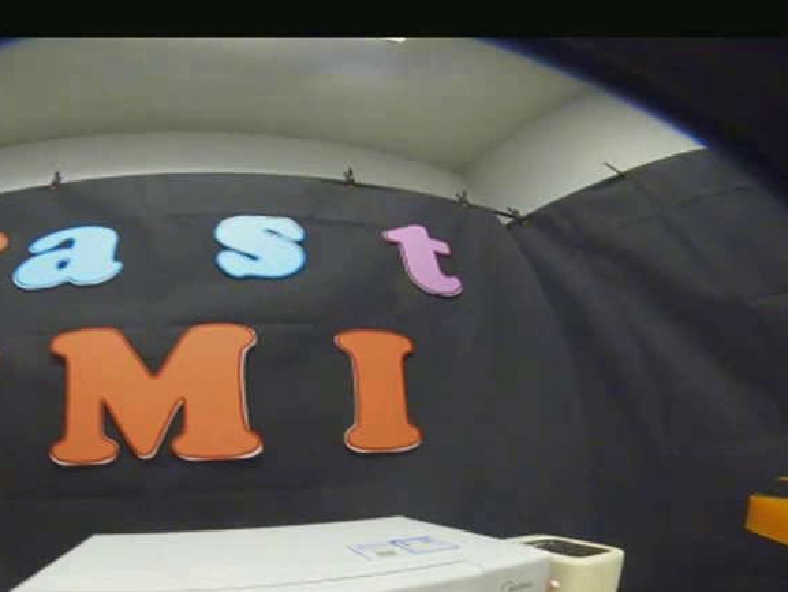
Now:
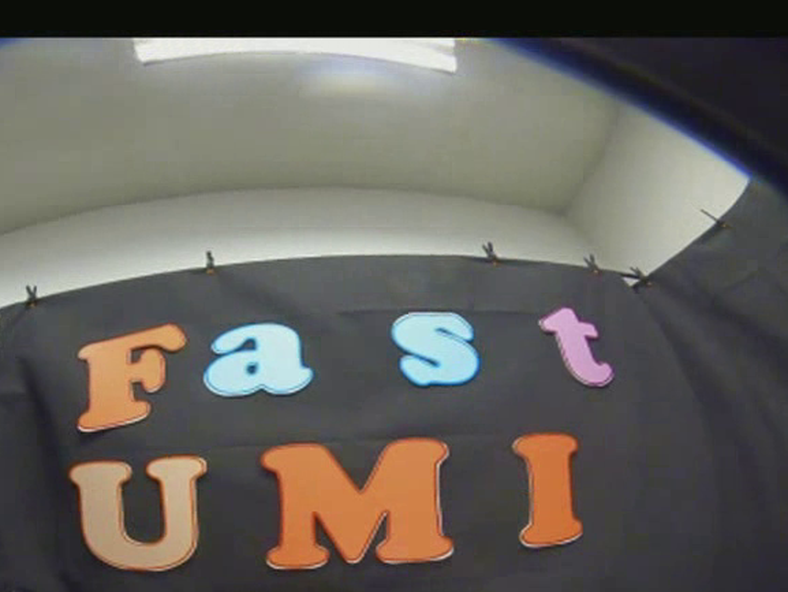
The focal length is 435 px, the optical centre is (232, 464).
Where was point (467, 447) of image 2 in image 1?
[279, 336]
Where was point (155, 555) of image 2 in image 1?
out of view
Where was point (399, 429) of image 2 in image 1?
[204, 317]
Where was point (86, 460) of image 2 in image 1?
out of view
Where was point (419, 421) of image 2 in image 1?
[229, 310]
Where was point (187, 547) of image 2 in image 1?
out of view
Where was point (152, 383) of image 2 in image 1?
out of view
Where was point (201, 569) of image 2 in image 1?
out of view
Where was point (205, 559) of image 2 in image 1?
out of view
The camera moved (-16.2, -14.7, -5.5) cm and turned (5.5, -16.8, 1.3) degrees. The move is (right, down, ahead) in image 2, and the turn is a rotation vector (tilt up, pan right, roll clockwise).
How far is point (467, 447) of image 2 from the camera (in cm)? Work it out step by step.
Same point in image 1: (279, 336)
Lens distortion: too large to triangulate
Depth by eye ≈ 75.7 cm
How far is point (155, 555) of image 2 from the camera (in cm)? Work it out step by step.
Same point in image 1: out of view, so can't triangulate
Depth by eye ≈ 89.9 cm
